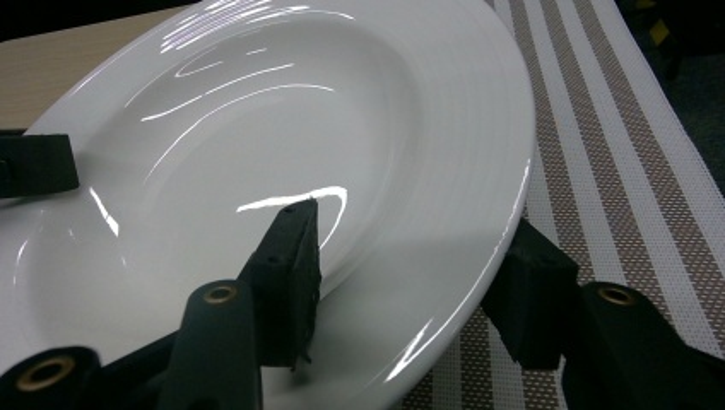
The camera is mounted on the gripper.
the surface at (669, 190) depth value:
0.177 m.
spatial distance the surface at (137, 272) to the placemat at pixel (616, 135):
0.242 m.
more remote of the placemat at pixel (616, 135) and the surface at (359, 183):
The placemat at pixel (616, 135).
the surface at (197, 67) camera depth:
0.183 m.
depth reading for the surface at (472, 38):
0.106 m.
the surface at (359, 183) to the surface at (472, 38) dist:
0.055 m.
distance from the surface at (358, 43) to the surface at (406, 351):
0.123 m.
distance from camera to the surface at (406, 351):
0.068 m.
